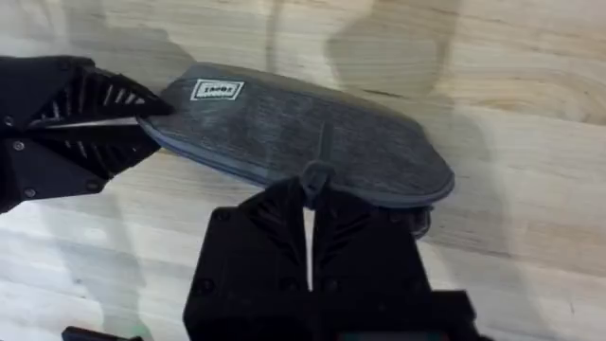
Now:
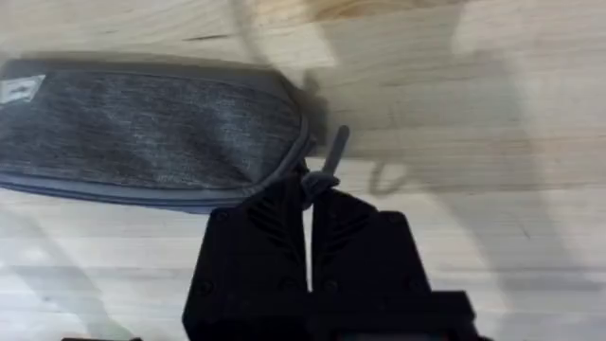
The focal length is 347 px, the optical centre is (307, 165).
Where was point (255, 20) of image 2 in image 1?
[429, 92]
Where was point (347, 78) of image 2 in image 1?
[481, 153]
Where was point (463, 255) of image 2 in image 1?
[513, 318]
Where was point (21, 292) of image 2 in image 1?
[52, 268]
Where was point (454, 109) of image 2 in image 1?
[553, 198]
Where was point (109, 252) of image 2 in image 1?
[179, 248]
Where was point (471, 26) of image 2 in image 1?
[589, 142]
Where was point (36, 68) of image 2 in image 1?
[231, 75]
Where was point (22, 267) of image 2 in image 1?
[71, 243]
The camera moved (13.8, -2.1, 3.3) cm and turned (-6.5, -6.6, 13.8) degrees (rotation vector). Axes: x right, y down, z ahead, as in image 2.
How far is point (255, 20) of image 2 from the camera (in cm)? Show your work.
In image 1: (429, 92)
Lens distortion: small
Corrected for the turn = (429, 92) rotated by (6.5, 6.6, -13.8) degrees = (453, 11)
Parallax in x = 453 - 255 = 198 px
Pixels from centre = 453 - 307 = 146 px
Depth = (focal length × move right - pixels from centre × move ahead) / parallax = (347 × 13.8 - 146 × 3.3) / 198 = (4788.6 - 481.8) / 198 = 4306.8 / 198 = 21.8 cm
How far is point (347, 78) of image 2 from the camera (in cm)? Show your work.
In image 1: (481, 153)
Lens distortion: small
Corrected for the turn = (481, 153) rotated by (6.5, 6.6, -13.8) degrees = (524, 61)
Parallax in x = 524 - 347 = 177 px
Pixels from centre = 524 - 307 = 217 px
Depth = (focal length × move right - pixels from centre × move ahead) / parallax = (347 × 13.8 - 217 × 3.3) / 177 = (4788.6 - 716.1) / 177 = 4072.5 / 177 = 23.0 cm
